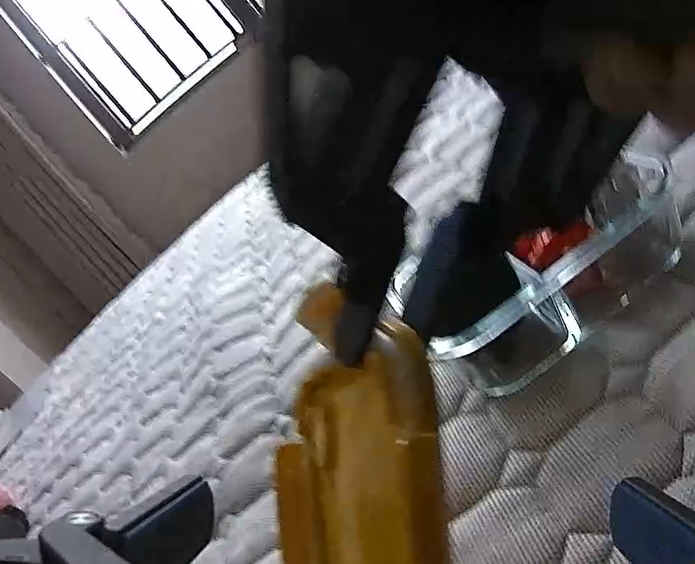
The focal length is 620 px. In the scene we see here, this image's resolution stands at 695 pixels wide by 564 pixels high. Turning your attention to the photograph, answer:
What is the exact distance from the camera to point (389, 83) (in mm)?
133

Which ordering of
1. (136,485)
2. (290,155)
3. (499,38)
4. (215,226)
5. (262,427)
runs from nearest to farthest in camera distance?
(499,38), (290,155), (262,427), (136,485), (215,226)

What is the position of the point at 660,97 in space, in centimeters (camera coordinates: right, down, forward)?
(5.5, -3.5, 9.8)

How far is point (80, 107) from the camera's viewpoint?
2.063 meters

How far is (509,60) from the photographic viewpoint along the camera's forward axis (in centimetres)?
12.0

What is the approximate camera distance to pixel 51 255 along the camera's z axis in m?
2.162

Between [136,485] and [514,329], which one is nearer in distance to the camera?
[514,329]

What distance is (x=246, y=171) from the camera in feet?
7.417

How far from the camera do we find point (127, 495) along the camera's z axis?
1.989 ft

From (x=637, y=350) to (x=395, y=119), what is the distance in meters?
0.228

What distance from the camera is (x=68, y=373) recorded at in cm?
131.9

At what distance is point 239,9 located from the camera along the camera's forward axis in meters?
2.121

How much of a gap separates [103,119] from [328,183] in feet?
7.403

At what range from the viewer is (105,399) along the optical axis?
94.0cm

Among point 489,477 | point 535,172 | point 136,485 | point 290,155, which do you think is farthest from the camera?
point 136,485

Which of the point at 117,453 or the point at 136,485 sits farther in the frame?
the point at 117,453

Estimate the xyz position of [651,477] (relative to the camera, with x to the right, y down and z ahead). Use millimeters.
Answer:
(133, 85, 238)

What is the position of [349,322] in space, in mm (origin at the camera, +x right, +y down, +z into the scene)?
(1, 12, 183)

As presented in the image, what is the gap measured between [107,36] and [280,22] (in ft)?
7.631

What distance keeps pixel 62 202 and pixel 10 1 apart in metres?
0.830

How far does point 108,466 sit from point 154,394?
0.119 m

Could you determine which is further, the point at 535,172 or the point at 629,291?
the point at 629,291

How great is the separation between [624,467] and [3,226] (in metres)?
2.355
